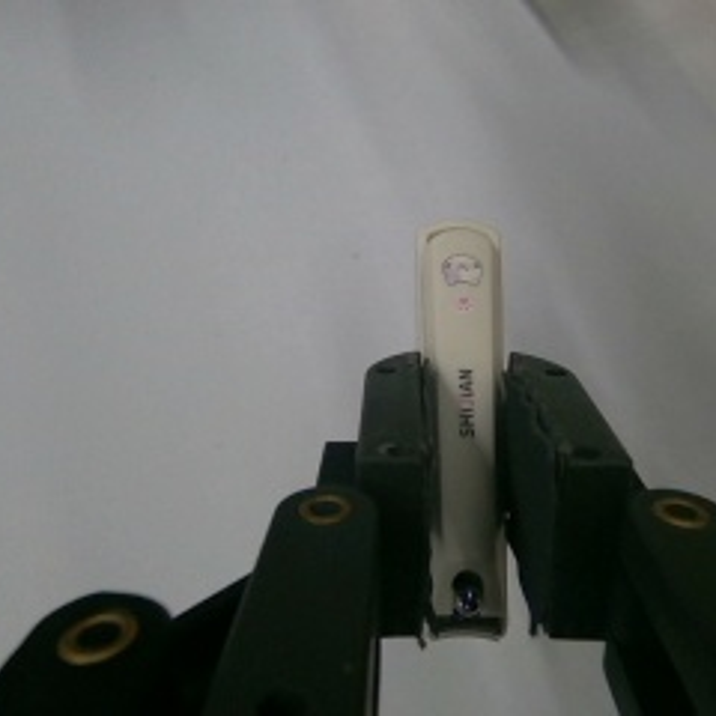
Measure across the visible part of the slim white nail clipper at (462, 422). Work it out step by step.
Physical size ≈ 5.5 cm
Edges: (458, 224), (468, 633)
Size in the image = √((468 - 458)² + (633 - 224)²) = 409 px
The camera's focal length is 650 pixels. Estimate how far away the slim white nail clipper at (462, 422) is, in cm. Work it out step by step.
Depth = focal length · physical size / size in the image = 650 · 5.5 / 409 = 8.7 cm
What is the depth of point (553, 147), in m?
0.188
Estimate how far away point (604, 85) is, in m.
0.195
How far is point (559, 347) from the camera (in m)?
0.166
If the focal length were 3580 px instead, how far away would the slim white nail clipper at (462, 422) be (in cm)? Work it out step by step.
Depth = focal length · physical size / size in the image = 3580 · 5.5 / 409 = 48.1 cm
